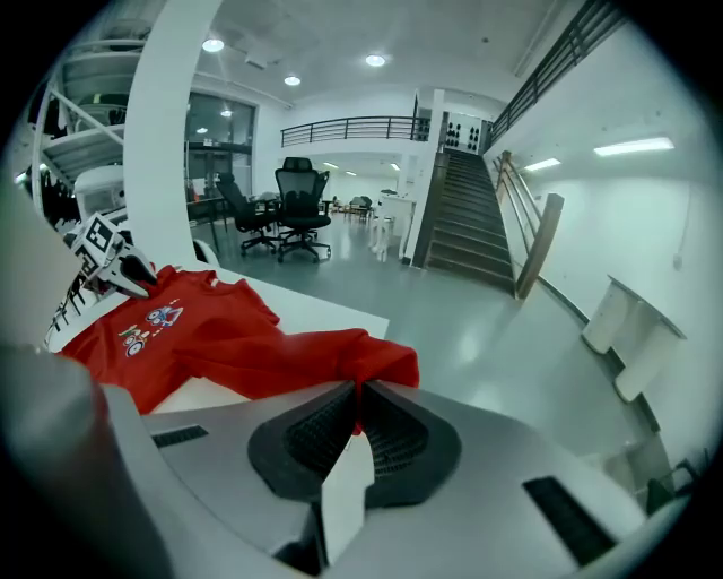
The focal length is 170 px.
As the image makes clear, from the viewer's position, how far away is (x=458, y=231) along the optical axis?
90.48 inches

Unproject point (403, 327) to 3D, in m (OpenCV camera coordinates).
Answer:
(0.289, 0.220, 1.125)

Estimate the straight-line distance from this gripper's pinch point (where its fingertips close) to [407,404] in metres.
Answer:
0.04

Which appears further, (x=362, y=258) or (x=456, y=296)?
(x=362, y=258)

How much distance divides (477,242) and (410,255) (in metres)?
1.11

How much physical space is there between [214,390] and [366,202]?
17.875 feet

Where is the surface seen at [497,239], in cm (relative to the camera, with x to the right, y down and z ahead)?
(208.4, -85.1, 213.5)

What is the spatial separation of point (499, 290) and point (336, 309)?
2249 millimetres

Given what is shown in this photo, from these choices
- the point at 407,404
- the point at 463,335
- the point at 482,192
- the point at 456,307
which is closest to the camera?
the point at 407,404

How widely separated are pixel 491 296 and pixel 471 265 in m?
0.61

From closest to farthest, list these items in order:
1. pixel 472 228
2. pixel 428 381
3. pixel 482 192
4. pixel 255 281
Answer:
pixel 255 281
pixel 428 381
pixel 472 228
pixel 482 192

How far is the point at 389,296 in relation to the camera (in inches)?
55.95

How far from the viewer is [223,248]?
207.8 centimetres

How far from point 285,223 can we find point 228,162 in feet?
18.31

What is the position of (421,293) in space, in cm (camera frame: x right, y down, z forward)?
(55.4, -1.3, 150.5)

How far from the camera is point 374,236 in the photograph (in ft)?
8.18

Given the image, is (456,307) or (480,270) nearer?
(456,307)

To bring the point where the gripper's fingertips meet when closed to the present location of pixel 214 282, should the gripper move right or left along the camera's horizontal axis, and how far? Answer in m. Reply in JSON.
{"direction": "left", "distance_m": 0.371}

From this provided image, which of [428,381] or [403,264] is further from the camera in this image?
[403,264]

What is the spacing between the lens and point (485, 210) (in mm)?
2468

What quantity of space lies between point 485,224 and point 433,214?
140.4cm

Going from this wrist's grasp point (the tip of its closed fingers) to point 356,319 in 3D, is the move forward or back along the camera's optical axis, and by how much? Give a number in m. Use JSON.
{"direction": "forward", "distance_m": 0.207}

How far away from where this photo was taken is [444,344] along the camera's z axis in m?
1.01

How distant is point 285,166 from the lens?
63.01 inches

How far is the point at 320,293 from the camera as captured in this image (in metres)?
1.36

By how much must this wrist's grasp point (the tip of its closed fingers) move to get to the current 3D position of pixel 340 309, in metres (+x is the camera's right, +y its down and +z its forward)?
(-0.033, -0.025, 0.227)

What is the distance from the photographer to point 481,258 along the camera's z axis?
198.8 cm
